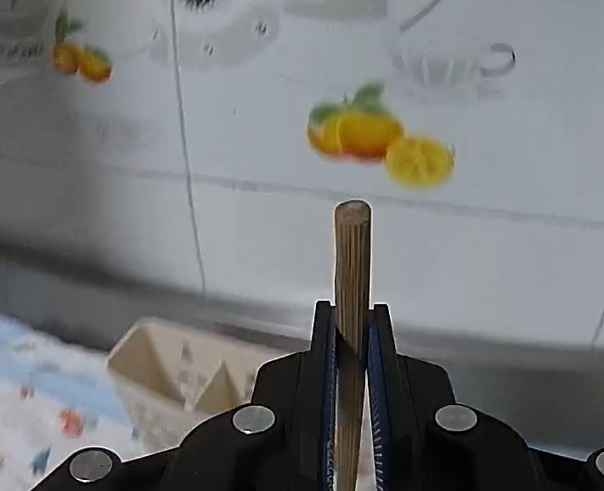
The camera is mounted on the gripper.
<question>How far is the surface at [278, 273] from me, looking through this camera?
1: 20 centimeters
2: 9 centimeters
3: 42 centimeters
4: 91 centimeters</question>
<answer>3</answer>
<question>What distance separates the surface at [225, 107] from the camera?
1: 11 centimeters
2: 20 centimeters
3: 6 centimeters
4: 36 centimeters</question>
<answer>4</answer>
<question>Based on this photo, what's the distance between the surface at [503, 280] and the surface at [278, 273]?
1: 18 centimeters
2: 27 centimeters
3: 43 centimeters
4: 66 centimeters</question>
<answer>1</answer>
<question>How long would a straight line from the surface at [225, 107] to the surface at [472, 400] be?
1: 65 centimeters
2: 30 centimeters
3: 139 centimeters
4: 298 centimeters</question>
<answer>2</answer>
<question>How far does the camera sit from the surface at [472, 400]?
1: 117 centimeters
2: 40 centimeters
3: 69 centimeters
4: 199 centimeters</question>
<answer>2</answer>
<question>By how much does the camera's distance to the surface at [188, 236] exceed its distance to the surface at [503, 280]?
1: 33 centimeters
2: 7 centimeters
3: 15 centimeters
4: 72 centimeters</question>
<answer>2</answer>
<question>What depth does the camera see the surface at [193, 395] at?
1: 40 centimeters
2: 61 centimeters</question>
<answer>1</answer>
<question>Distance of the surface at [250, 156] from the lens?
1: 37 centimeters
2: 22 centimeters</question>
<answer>1</answer>
